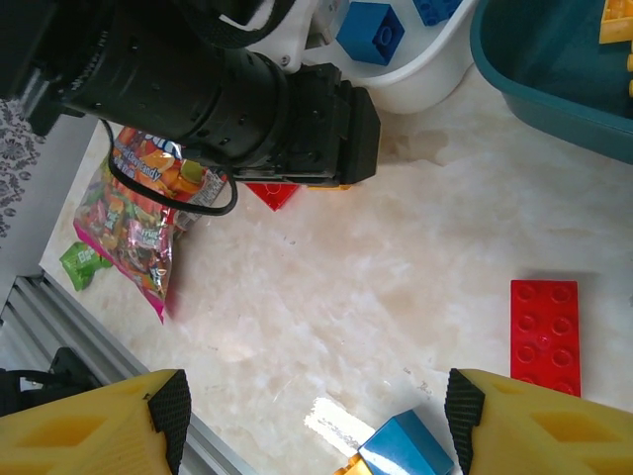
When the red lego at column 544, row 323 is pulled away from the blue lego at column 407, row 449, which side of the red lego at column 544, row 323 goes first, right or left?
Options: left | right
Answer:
right
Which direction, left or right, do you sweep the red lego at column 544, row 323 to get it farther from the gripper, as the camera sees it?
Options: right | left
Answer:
right
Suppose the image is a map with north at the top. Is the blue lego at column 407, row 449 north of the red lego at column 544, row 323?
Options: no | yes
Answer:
no
